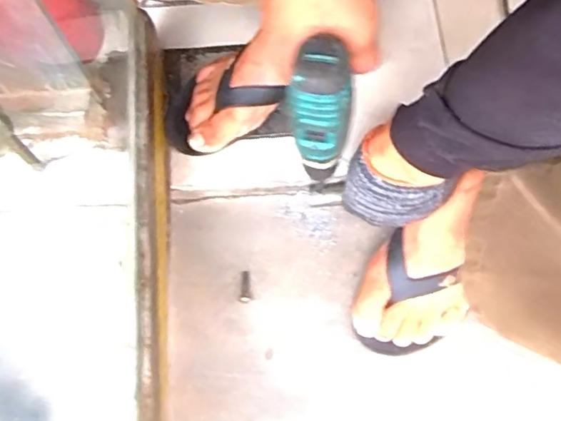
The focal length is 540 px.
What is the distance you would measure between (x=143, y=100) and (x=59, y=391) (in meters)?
0.33

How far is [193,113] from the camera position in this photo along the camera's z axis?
0.61 metres

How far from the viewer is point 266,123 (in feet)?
2.06

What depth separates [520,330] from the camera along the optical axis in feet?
1.27

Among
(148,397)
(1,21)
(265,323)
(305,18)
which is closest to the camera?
(305,18)

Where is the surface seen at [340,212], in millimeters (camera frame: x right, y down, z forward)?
(70, 2, 634)

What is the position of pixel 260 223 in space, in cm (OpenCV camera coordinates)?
(-2.4, 1.6, 64.0)

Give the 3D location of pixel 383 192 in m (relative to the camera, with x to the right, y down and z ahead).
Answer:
(0.095, -0.017, 0.495)

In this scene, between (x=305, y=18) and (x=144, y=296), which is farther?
(x=144, y=296)

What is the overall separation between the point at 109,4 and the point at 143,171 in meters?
0.29

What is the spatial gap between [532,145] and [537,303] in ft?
0.41

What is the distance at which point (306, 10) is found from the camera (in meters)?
0.38

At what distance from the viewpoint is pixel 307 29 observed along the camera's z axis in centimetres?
38.3

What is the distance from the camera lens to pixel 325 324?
595 millimetres

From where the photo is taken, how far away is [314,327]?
1.950 feet

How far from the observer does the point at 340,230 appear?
629 millimetres

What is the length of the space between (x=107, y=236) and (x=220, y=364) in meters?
0.20

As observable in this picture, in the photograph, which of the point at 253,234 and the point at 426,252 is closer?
the point at 426,252

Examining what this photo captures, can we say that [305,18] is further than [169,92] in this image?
No

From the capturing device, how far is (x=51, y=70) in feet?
1.91

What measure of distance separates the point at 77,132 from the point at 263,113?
0.23 m

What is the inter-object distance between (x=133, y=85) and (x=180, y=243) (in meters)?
0.19

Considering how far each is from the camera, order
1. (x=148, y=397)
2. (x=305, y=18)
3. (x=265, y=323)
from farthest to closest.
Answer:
(x=265, y=323) → (x=148, y=397) → (x=305, y=18)
